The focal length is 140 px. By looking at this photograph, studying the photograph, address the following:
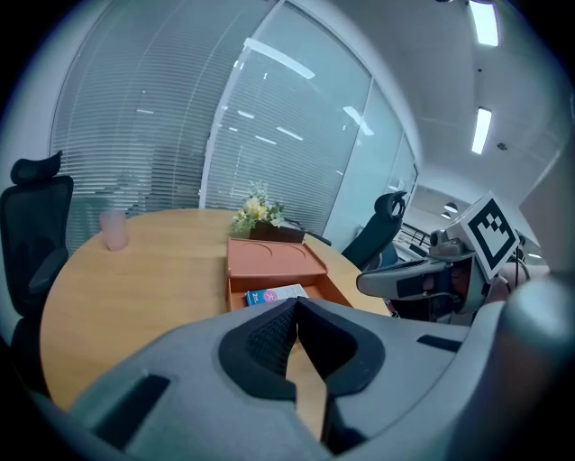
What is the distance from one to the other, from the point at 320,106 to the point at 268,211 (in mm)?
912

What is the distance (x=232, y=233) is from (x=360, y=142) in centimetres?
135.1

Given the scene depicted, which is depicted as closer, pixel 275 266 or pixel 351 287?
pixel 275 266

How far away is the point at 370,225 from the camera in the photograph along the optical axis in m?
0.773

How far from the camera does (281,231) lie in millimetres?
489

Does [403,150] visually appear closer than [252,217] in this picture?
No

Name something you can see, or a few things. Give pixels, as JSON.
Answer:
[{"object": "small pink cup", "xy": [114, 230]}]

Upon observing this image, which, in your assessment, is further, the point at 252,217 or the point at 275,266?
the point at 252,217

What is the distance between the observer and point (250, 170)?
77.0 centimetres

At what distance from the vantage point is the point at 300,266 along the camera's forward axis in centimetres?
32.9

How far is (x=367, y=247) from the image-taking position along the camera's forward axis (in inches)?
25.88

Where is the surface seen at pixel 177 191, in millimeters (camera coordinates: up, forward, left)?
(209, 609, 601)

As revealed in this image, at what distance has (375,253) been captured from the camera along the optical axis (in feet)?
1.843

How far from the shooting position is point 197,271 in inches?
11.38

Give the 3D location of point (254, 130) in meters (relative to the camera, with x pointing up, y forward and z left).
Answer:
(0.577, 0.669, 0.192)

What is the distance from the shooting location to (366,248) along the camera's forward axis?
0.664 meters

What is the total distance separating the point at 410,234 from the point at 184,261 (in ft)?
12.559

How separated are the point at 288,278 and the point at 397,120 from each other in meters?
2.259
